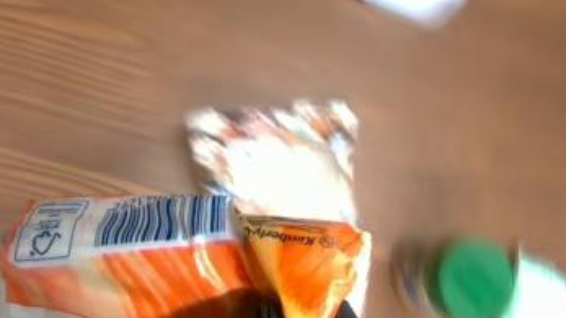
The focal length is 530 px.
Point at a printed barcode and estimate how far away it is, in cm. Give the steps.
Pixel: (162, 219)
Endpoints: (100, 225), (228, 214)
Apparent size = √((228 − 100)² + (225 − 214)²) = 128 px
Actual size ≈ 2.5 cm
Depth = focal length × actual size ÷ apparent size = 530 × 2.5 ÷ 128 = 10.4 cm
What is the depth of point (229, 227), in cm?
9.8
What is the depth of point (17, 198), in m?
0.410
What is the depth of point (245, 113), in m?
0.465
